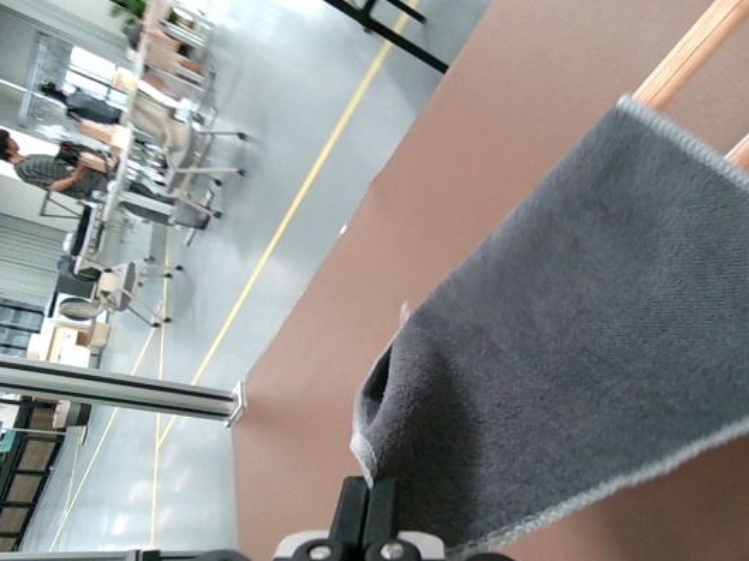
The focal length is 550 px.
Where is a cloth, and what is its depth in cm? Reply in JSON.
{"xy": [656, 308], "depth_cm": 18.5}
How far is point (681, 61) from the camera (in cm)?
22.2
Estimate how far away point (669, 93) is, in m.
0.227
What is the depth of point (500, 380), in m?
0.191
